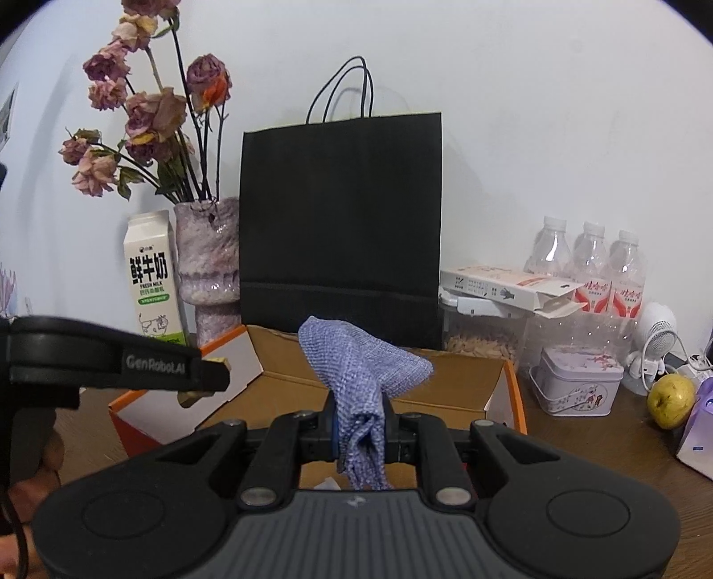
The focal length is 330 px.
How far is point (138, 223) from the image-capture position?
402mm

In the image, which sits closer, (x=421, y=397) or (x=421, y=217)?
(x=421, y=217)

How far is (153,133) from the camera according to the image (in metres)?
0.290

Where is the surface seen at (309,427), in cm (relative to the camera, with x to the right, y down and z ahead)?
(-1.5, 3.3, 9.9)

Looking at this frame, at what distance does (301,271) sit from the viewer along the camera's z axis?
0.391 metres

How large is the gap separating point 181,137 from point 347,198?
9.85 inches

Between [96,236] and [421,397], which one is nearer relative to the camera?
[421,397]

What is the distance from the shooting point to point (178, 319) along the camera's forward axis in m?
0.446

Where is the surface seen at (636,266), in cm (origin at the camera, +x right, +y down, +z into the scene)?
(39.2, -7.8, 33.8)

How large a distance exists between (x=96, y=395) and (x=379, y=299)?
0.419 meters

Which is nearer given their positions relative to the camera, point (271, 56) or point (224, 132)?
point (271, 56)

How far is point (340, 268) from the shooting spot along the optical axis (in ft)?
1.232

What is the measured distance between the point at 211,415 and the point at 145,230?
0.287 meters

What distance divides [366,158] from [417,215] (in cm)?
8.4

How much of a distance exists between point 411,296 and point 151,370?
0.294 meters

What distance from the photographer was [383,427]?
99mm

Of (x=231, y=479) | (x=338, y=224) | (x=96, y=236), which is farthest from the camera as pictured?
(x=96, y=236)

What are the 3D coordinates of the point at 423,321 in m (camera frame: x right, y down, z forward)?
(0.073, -0.001, 0.364)

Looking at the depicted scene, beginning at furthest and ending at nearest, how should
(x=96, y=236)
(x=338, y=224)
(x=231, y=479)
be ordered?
1. (x=96, y=236)
2. (x=338, y=224)
3. (x=231, y=479)

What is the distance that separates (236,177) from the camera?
19.26 inches

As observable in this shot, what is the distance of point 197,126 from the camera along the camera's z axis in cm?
31.8

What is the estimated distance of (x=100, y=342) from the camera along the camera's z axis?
78 millimetres

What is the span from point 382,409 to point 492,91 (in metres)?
0.463
